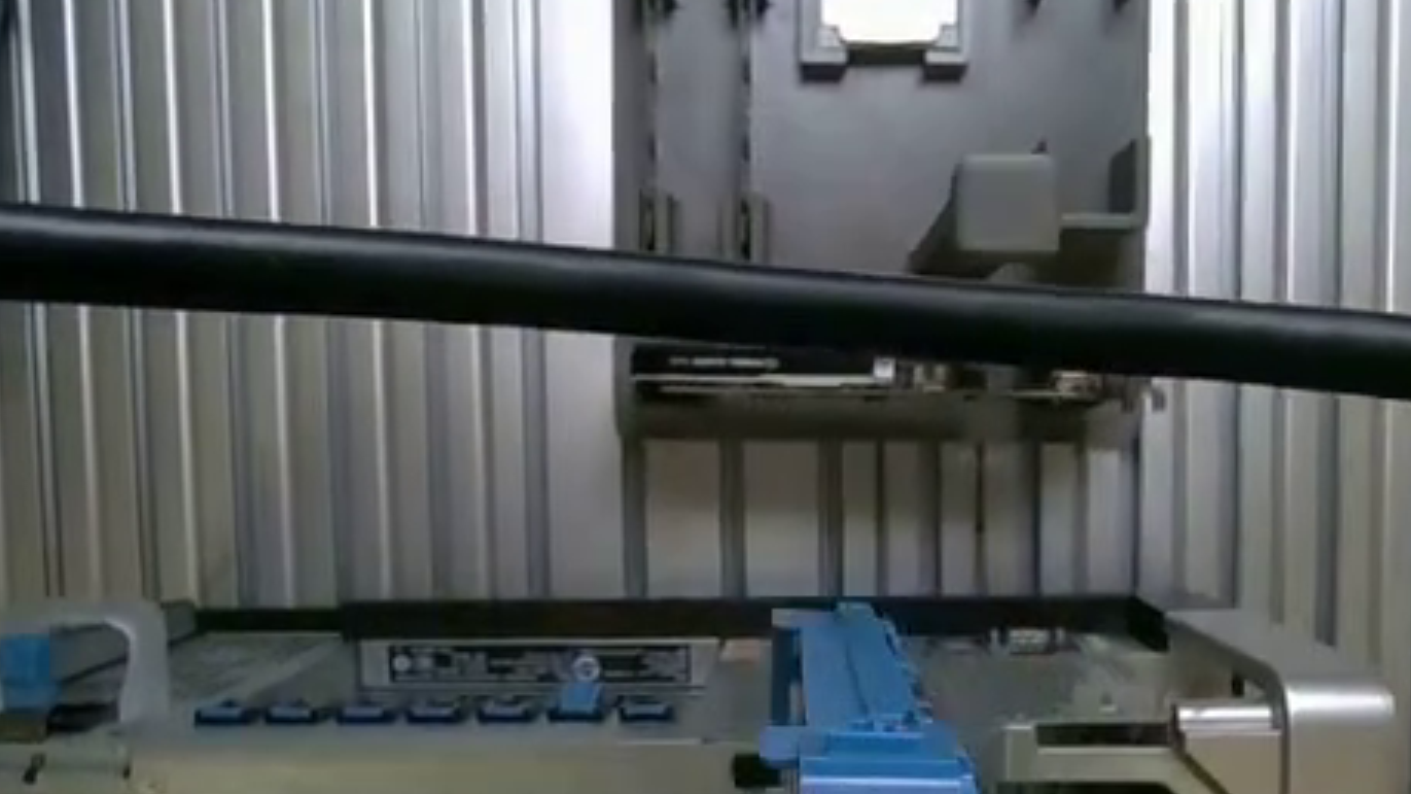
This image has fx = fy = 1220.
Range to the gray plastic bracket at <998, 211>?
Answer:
13.3 inches
